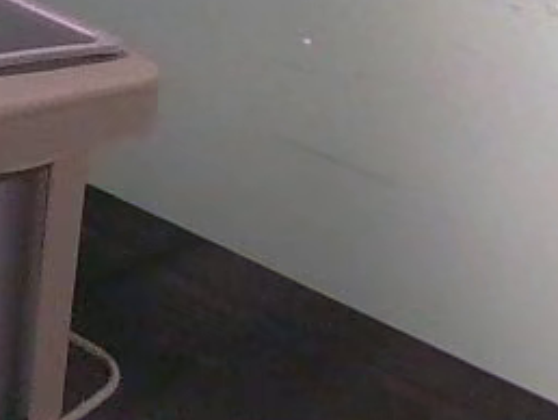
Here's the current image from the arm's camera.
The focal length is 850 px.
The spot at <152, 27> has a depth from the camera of 0.801 m.
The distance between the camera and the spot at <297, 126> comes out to 0.761 m.
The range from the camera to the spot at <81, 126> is 0.165 m.
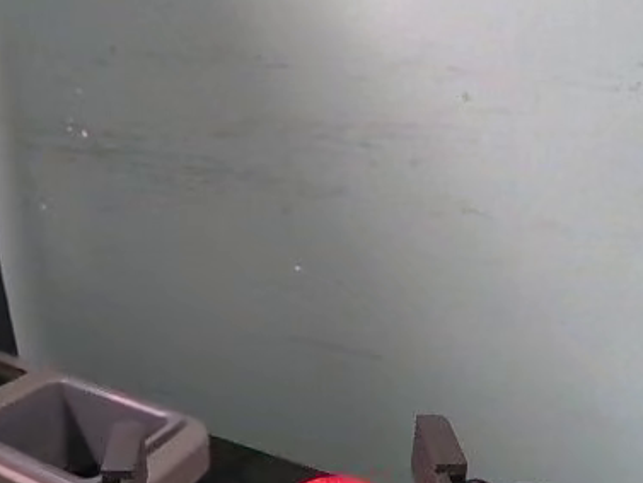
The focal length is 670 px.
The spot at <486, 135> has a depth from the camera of 0.678 m.
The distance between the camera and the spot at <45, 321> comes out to 0.990 m.
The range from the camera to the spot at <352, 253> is 0.765 m.
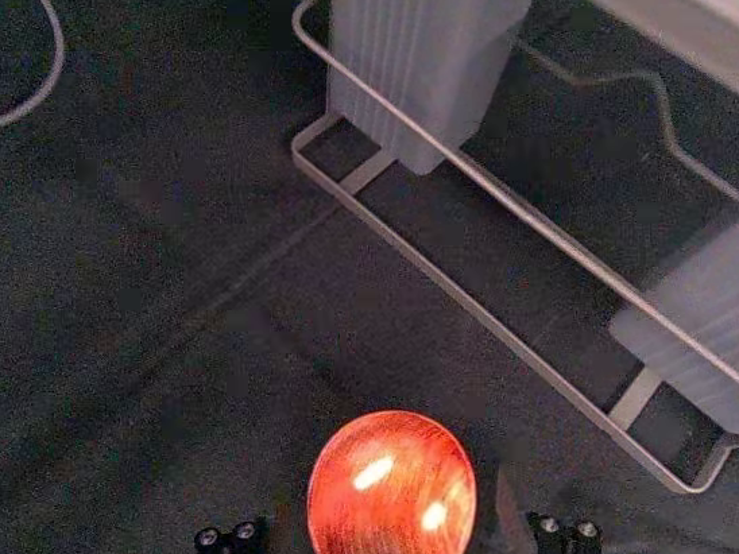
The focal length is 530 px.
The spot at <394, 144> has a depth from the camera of 0.224 m.
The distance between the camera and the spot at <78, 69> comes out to 0.287 m.
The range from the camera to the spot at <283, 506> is 0.213 m.
